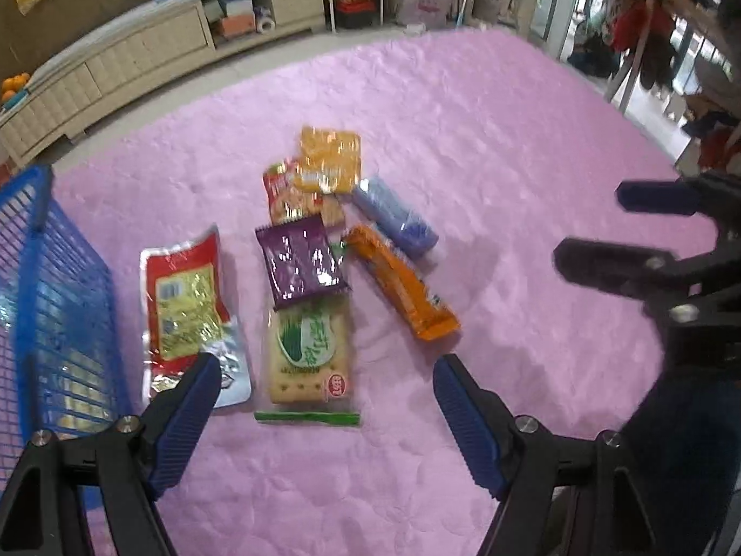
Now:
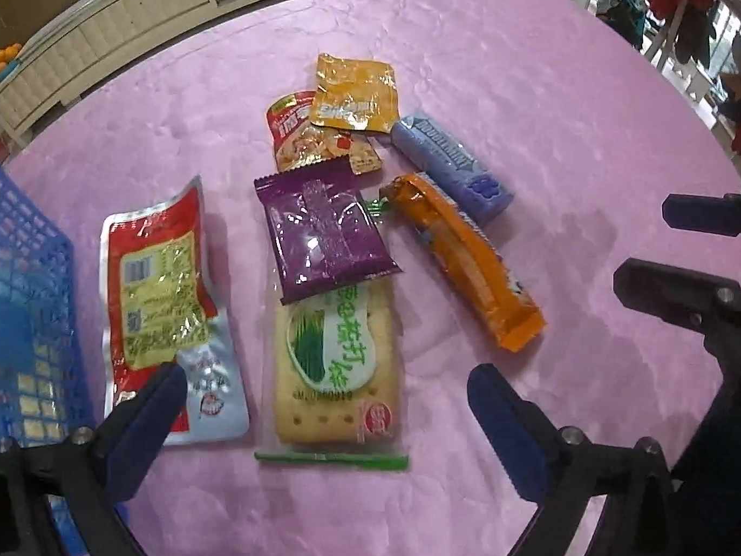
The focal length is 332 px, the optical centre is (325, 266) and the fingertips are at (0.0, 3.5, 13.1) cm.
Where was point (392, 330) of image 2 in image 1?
[346, 328]
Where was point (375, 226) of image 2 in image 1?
[337, 261]
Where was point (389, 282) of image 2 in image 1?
[345, 297]
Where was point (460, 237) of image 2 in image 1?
[393, 268]
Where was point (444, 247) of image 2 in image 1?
[383, 274]
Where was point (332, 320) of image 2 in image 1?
[306, 321]
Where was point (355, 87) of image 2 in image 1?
[329, 155]
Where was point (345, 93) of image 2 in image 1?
[321, 161]
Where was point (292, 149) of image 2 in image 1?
[282, 205]
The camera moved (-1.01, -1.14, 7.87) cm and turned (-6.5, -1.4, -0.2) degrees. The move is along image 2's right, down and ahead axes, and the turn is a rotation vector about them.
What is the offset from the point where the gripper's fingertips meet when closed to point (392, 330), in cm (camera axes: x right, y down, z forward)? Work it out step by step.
In image 1: (346, 328)
Lens distortion: small
Corrected for the turn = (346, 328) rotated by (6.5, 1.4, 0.2) degrees = (354, 290)
Shift in y = 290 − 330 = -40 px
Pixels from centre = 290 − 266 = 24 px
Depth = (focal length × move down − pixels from centre × move ahead) ÷ shift = (332 × (-1.14) − 24 × 7.87) ÷ (-40) = (-378.48 − 188.88) ÷ (-40) = -567.36 ÷ (-40) = 14.2 cm
Right of the camera = (x − centre x) × depth ÷ focal length = (392 − 325) × 14.2 ÷ 332 = 2.9 cm
Down from the camera = (y − centre y) × depth ÷ focal length = (330 − 266) × 14.2 ÷ 332 = 2.7 cm
Offset = (right, down, depth) − fingertips = (2.9, 2.7, 14.2) − (0.0, 3.5, 13.1) = (2.9, -0.8, 1.1) cm
Is that point where the fingertips would close? maybe
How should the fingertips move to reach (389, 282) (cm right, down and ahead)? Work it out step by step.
In image 1: (345, 297)
Lens distortion: small
Corrected for the turn = (345, 297) rotated by (6.5, 1.4, 0.2) degrees = (353, 259)
Shift in x = 353 − 389 = -36 px
Pixels from centre = 353 − 325 = 28 px
Depth = (focal length × move right − pixels from centre × move ahead) ÷ shift = (332 × (-1.01) − 28 × 7.87) ÷ (-36) = (-335.32 − 220.36) ÷ (-36) = -555.68 ÷ (-36) = 15.4 cm
Right of the camera = (x − centre x) × depth ÷ focal length = (389 − 325) × 15.4 ÷ 332 = 3.0 cm
Down from the camera = (y − centre y) × depth ÷ focal length = (282 − 266) × 15.4 ÷ 332 = 0.7 cm
Offset = (right, down, depth) − fingertips = (3.0, 0.7, 15.4) − (0.0, 3.5, 13.1) = (3.0, -2.8, 2.3) cm
Is that point where the fingertips would close? no
